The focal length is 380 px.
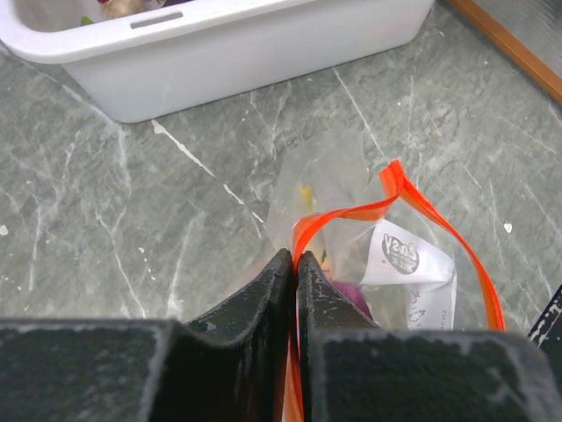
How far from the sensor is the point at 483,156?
15.90 inches

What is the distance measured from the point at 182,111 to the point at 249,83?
0.081 metres

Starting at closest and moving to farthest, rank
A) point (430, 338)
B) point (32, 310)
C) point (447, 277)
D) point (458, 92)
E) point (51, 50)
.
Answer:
point (430, 338), point (447, 277), point (51, 50), point (32, 310), point (458, 92)

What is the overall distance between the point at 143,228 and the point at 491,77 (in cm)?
43.4

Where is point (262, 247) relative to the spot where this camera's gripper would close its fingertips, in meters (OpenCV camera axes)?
(-0.022, 0.017, 0.222)

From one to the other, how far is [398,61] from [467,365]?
0.480 m

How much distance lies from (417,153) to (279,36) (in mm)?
188

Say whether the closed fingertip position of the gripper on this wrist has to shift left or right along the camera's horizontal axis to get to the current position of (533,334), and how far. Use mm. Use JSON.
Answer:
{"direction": "right", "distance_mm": 232}

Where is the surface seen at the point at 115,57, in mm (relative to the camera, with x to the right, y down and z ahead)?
(-130, -121, 308)

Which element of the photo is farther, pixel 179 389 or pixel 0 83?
pixel 0 83

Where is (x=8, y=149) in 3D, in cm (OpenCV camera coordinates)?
(-28.1, -6.4, 41.3)

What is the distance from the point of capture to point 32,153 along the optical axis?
41.0cm

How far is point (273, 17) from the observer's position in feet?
1.056

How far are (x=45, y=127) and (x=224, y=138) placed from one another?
190mm

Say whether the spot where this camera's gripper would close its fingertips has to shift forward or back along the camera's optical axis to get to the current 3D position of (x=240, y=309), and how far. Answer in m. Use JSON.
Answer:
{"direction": "back", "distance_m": 0.060}

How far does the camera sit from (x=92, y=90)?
0.351 metres

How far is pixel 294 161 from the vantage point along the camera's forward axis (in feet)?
1.296

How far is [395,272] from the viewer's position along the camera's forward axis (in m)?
0.209

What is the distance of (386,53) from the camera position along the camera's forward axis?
0.456 meters

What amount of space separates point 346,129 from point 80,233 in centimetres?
28.9

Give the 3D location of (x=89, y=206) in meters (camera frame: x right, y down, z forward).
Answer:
(-0.189, -0.005, 0.389)

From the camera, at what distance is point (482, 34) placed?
0.466 meters

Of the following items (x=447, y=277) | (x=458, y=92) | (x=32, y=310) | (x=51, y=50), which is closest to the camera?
(x=447, y=277)

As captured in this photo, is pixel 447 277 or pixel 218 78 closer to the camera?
pixel 447 277

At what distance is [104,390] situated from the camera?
0.032 meters

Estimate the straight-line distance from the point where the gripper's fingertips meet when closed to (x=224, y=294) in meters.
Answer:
0.222

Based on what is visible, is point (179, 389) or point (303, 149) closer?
point (179, 389)
